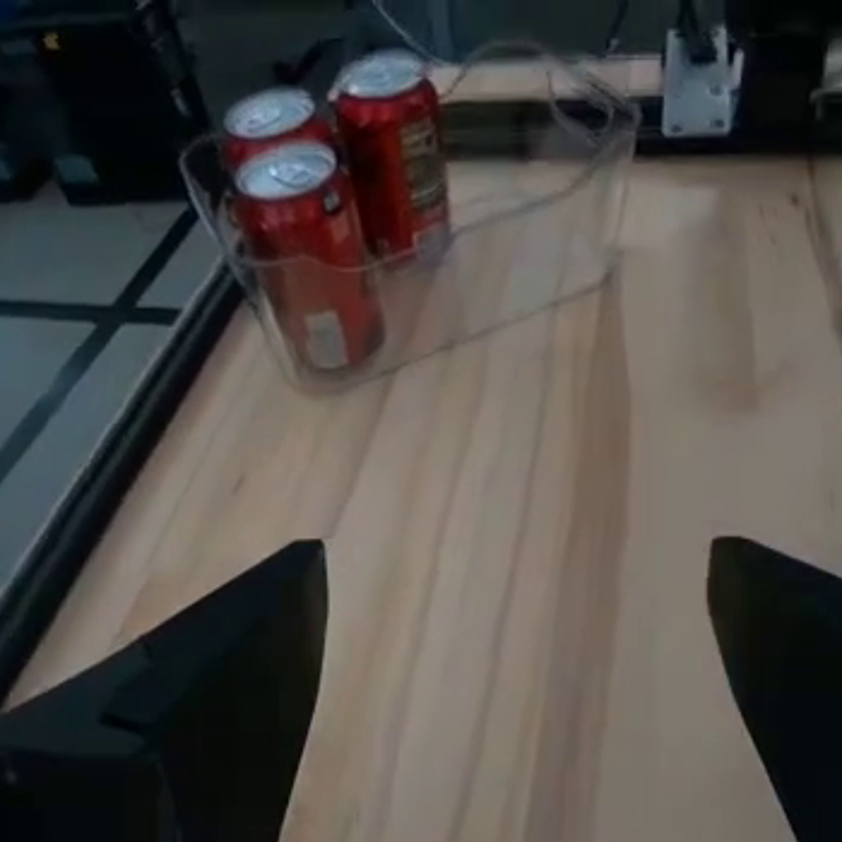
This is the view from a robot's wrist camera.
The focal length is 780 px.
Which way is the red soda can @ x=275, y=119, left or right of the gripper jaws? left
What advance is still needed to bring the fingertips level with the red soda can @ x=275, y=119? 15 in
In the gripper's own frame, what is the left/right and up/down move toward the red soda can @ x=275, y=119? 4 in to the left / 3 in up
